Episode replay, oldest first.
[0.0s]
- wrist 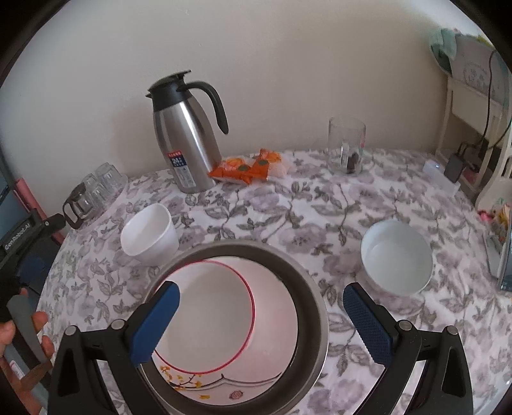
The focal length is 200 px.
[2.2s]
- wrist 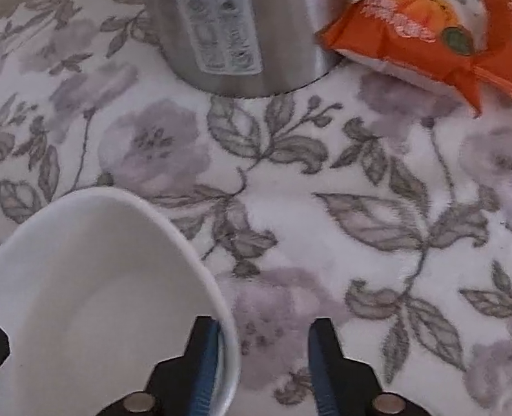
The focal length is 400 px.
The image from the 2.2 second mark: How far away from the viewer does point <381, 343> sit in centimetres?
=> Somewhere near 16.8 centimeters.
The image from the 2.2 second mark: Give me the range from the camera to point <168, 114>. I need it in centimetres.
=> About 23.2 centimeters from the camera.
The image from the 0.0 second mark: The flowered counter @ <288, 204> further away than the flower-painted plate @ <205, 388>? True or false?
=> true
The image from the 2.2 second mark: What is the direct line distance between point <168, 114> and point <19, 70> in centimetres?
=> My estimate is 16.4 centimeters.
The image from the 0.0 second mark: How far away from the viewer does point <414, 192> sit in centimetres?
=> 33.1 centimeters, roughly.
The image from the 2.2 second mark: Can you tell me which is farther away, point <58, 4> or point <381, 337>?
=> Point <58, 4> sits farther back.
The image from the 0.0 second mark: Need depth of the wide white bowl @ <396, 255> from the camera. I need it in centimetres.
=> 23.7 centimeters or so.
